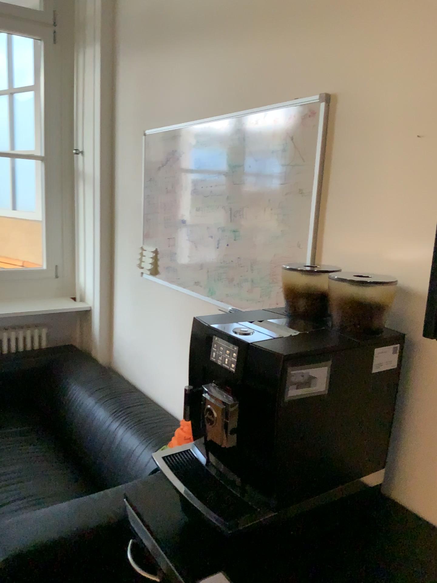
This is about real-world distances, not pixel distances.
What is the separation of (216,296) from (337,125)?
785 mm

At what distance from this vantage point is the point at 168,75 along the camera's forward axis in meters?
2.10

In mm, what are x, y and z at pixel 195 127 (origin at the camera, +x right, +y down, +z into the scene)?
(-87, -624, 1917)

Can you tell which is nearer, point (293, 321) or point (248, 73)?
point (293, 321)

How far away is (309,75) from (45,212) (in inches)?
90.9

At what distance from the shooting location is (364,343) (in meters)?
1.05

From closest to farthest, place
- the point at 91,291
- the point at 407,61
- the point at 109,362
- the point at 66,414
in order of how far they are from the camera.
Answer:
the point at 407,61 → the point at 66,414 → the point at 109,362 → the point at 91,291

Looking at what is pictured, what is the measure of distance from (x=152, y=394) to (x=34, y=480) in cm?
63

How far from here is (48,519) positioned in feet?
4.69

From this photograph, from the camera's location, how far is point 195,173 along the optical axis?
194cm

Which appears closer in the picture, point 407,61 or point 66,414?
point 407,61

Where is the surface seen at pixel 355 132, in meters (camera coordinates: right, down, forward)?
(0.36, -0.40, 1.27)

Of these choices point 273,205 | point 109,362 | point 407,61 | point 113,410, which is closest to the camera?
point 407,61

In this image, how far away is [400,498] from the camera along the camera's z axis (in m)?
1.20

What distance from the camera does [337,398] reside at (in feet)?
3.34

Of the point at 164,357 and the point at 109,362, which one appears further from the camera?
the point at 109,362

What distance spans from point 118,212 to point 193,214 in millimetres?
840

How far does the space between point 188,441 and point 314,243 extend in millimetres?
714

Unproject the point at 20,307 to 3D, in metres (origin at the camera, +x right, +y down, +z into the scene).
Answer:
(-1.25, 0.14, 3.07)

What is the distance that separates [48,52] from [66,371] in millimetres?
1972

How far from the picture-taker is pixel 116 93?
261 centimetres

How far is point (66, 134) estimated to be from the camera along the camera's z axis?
309cm

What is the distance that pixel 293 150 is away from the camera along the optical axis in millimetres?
1452
